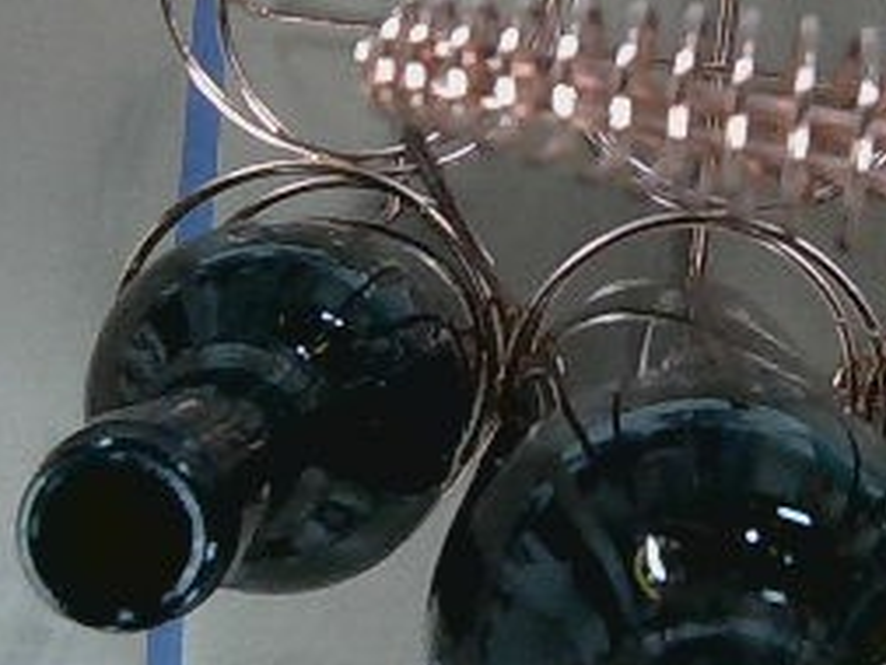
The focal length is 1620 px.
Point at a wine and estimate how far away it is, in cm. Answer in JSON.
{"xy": [285, 365], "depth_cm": 27.2}
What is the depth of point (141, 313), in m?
0.296
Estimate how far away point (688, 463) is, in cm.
20.7
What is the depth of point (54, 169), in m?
0.464
